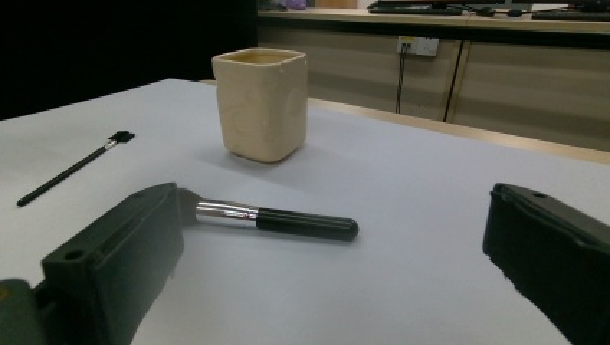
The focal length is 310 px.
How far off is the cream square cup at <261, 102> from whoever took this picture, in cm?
Approximately 31.0 cm
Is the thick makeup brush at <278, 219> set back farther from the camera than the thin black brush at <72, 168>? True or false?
False
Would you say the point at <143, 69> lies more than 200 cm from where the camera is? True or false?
False
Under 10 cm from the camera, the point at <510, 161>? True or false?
False
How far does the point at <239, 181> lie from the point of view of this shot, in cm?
Approximately 32.1 cm
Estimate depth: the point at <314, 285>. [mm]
Approximately 211 mm
